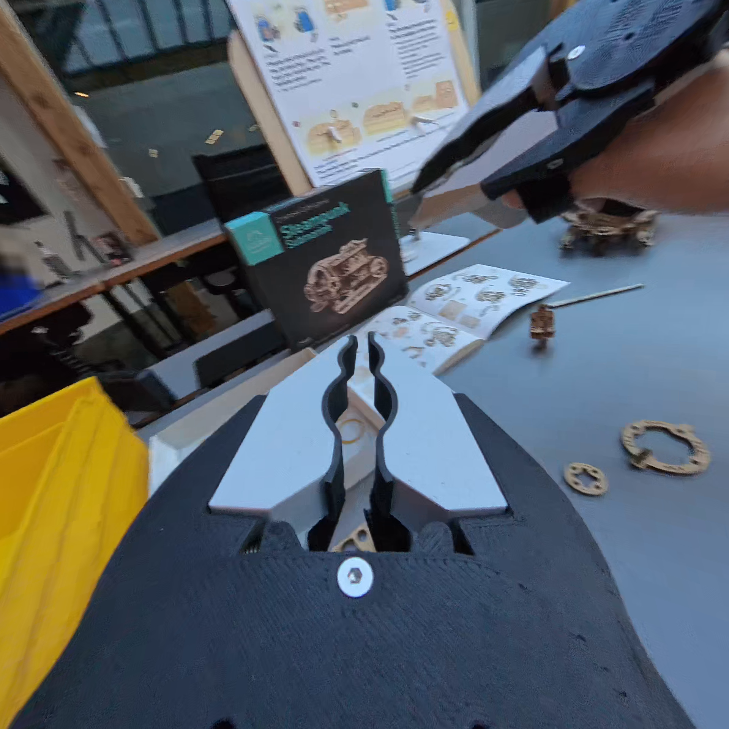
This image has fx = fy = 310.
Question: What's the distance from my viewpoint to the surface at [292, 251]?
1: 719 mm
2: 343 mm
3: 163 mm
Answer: 2: 343 mm

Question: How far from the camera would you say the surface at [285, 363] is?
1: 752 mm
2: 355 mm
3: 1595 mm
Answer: 2: 355 mm

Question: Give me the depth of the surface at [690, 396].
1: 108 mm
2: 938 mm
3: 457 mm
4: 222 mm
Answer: 4: 222 mm

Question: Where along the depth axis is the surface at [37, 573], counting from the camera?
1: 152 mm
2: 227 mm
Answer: 1: 152 mm

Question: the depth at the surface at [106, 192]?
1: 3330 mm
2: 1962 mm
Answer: 2: 1962 mm

